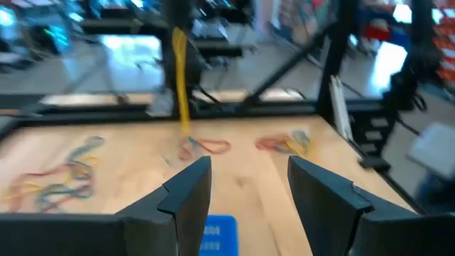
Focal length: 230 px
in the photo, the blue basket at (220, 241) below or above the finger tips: below
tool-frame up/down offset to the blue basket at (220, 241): down 163 millimetres
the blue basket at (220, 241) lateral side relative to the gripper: left
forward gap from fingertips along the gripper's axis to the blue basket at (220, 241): 116 millimetres
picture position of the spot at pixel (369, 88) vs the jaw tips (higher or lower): higher
